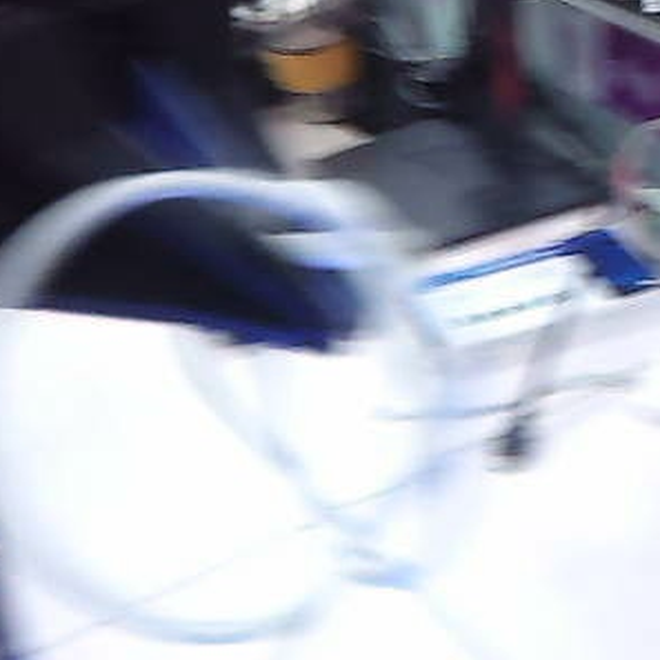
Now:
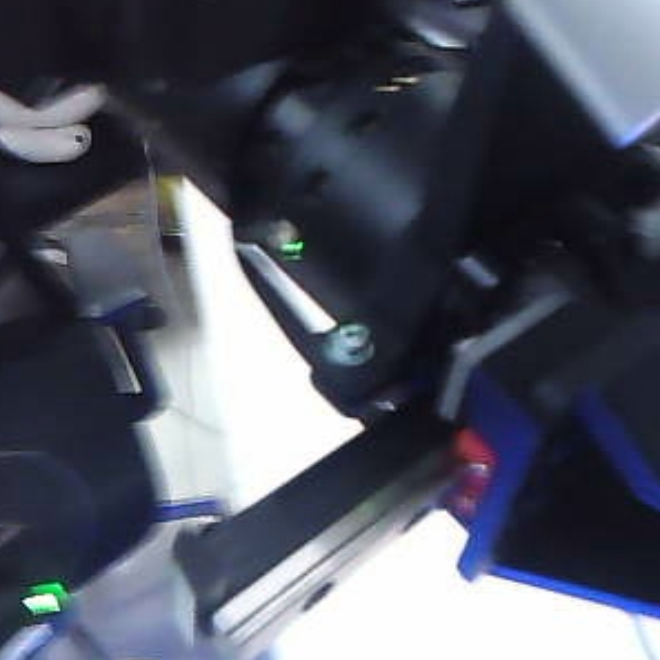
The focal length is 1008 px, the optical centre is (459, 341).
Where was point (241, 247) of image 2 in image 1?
moved
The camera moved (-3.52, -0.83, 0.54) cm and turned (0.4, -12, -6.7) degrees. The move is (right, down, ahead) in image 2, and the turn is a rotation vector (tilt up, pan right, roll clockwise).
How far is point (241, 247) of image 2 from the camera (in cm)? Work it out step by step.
Same point in image 1: it moved, so can't triangulate
Depth ~ 21.5 cm
